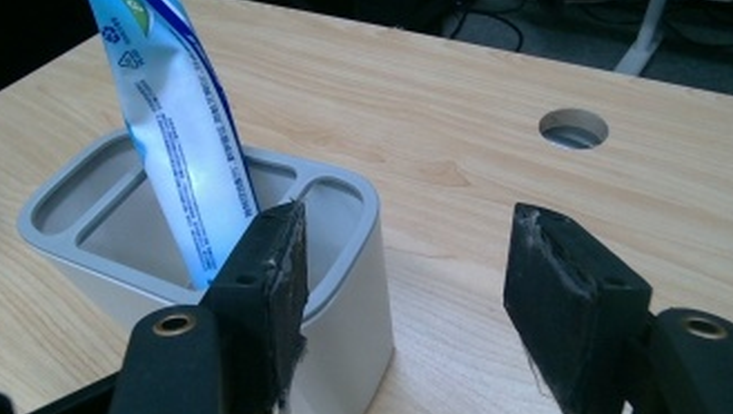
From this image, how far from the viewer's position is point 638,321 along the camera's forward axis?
0.071 meters

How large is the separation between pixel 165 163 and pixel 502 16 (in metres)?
1.778

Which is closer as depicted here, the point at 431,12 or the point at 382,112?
the point at 382,112

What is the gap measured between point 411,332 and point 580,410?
19.5 centimetres

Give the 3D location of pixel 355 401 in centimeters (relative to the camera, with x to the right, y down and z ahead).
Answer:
(-0.5, 9.0, 21.9)

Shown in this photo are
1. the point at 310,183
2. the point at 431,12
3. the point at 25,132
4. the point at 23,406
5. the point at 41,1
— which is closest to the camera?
the point at 310,183

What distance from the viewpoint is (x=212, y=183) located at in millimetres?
198

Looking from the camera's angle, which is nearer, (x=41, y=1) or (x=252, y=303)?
(x=252, y=303)

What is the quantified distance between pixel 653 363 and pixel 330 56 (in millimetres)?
455

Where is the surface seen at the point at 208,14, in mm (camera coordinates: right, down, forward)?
(-188, -229, 582)

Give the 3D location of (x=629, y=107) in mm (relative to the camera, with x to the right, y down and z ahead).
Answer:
(203, -76, 374)

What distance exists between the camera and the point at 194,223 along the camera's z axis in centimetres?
20.2

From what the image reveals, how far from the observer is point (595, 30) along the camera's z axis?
1.613m

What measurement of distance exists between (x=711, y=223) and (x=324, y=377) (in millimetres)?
256

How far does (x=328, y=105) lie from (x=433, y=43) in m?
0.130

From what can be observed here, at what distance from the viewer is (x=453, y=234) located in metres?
0.310

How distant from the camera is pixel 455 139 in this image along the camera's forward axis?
0.374 metres

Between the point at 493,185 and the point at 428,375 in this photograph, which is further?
the point at 493,185

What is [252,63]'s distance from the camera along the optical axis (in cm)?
49.1

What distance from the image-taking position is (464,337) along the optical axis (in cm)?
26.1

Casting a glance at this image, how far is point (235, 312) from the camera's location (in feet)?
0.238

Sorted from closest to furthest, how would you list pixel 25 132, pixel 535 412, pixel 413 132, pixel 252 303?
pixel 252 303 < pixel 535 412 < pixel 413 132 < pixel 25 132

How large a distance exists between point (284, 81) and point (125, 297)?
31.6 cm
